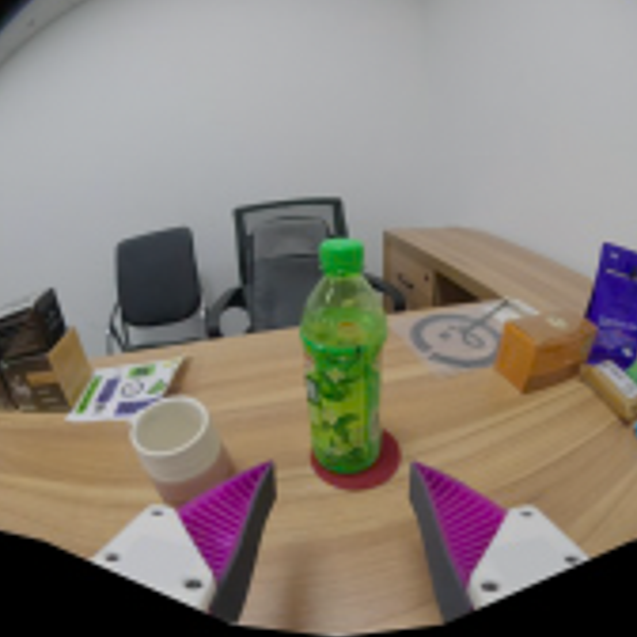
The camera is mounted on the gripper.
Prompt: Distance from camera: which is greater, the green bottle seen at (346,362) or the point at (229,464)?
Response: The point at (229,464).

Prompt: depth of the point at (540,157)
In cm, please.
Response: 82.8 cm.

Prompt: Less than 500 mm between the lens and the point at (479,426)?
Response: Yes.

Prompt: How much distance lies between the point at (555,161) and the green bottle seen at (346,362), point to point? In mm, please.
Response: 1070 mm.

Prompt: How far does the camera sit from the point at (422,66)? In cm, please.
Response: 129.8 cm.

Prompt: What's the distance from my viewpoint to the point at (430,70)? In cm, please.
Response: 128.4 cm.

